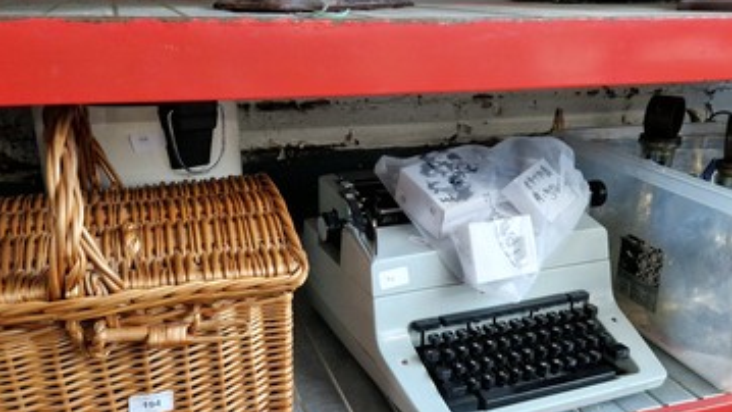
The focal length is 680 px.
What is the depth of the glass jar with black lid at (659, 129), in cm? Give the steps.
Opposite edges: (669, 94), (655, 162)
True size ≈ 11.1 cm
Apparent size = sqrt((669 - 655)^2 + (162 - 94)^2) = 69 px
Distance = focal length * true size / apparent size = 680 * 11.1 / 69 = 109.4 cm
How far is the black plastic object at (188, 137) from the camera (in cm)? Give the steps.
Opposite edges: (188, 103), (188, 172)
True size ≈ 9.3 cm
Apparent size = 172 - 103 = 69 px
Distance = focal length * true size / apparent size = 680 * 9.3 / 69 = 91.7 cm
